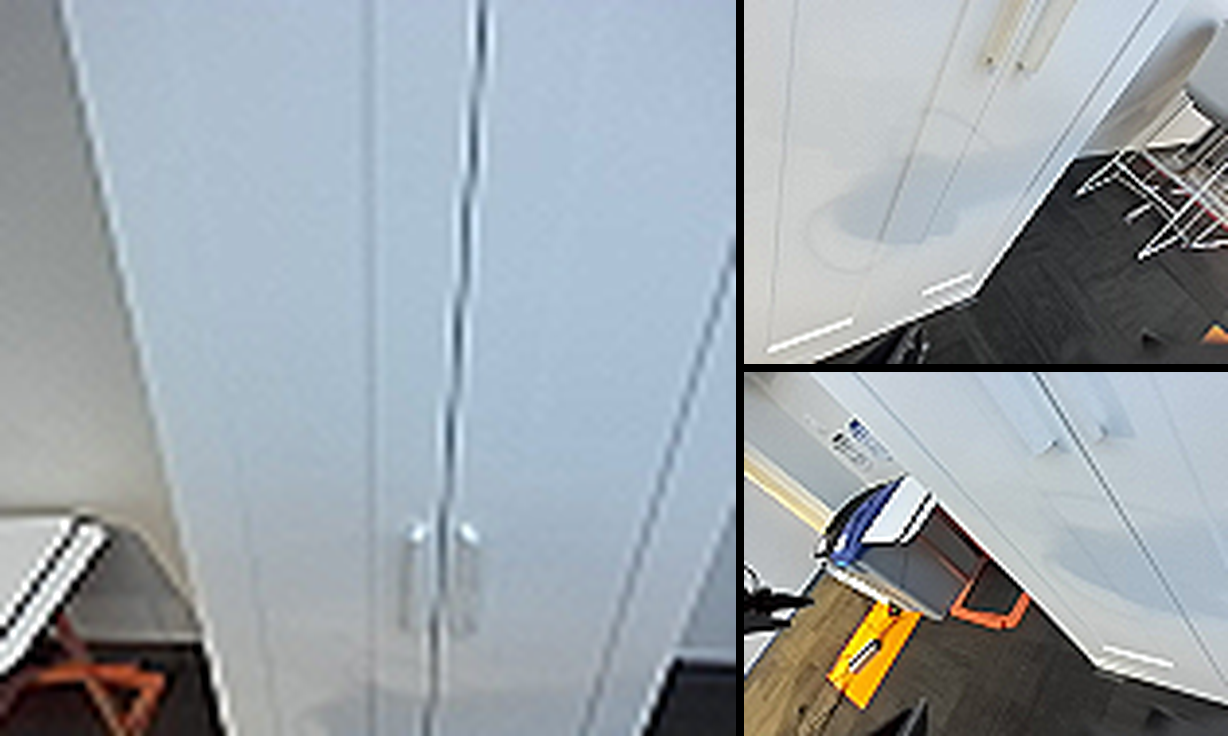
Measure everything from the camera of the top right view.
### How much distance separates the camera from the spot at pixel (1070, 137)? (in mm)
It's about 830 mm away.

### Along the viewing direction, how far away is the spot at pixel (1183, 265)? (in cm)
I'd estimate 197.8 cm.

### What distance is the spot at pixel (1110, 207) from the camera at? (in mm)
Roughly 2138 mm.

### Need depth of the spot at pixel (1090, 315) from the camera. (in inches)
Somewhere near 56.3 in.

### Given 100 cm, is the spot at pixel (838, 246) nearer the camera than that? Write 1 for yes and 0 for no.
1

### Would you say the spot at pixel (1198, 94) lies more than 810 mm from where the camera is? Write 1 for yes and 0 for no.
1

